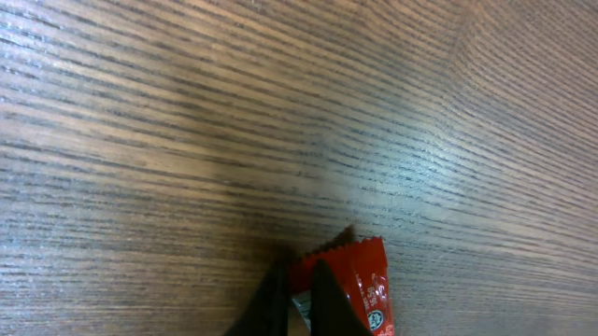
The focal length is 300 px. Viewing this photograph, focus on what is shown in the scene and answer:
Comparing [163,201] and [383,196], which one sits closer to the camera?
[163,201]

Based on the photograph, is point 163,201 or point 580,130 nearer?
point 163,201

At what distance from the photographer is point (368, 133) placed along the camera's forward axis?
9.6cm

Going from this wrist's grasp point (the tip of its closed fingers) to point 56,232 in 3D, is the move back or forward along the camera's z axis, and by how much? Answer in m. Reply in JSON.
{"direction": "back", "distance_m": 0.023}

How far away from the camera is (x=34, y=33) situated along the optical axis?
0.062m

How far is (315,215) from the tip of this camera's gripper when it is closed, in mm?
20

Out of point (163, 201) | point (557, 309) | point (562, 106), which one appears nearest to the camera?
point (163, 201)

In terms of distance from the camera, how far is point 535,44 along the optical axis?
4.34 inches

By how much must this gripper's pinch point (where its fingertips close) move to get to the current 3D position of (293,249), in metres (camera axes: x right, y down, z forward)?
(-0.001, -0.008, 0.002)

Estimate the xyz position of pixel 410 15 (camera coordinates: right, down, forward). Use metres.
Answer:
(0.033, -0.046, 0.090)

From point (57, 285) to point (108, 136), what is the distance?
4.1cm

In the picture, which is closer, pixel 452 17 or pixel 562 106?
pixel 452 17

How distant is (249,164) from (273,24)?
1.47 inches

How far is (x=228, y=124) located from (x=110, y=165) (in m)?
0.030

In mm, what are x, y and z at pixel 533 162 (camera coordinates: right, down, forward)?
(100, -2, 128)

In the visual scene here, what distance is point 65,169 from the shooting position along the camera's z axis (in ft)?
0.229

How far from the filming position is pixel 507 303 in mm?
150

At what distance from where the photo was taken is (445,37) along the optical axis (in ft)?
0.315

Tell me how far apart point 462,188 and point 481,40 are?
0.053 meters

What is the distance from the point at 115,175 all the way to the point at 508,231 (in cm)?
15.4

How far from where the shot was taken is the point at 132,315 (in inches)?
3.32

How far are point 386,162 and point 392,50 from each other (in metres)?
0.035

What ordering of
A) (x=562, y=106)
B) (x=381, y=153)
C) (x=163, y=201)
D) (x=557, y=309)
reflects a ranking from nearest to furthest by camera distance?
(x=163, y=201), (x=381, y=153), (x=562, y=106), (x=557, y=309)

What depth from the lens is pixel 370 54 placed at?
0.089 meters

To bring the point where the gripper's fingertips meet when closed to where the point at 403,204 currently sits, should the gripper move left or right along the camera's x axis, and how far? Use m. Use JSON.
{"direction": "right", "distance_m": 0.038}

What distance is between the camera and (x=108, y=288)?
80 mm

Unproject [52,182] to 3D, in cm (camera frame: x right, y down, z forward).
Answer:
(-5.7, 0.3, 6.9)
